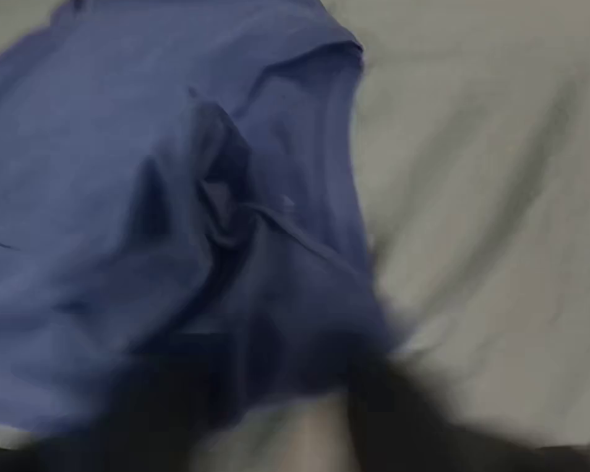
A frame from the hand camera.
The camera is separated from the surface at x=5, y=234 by 21.0cm.
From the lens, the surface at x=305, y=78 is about 21.4cm away.
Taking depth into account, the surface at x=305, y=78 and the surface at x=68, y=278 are 20.1cm apart.
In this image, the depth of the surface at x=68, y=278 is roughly 19.1cm.
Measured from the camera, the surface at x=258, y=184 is 19.3cm away.
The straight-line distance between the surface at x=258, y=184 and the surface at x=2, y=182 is 23.1cm.
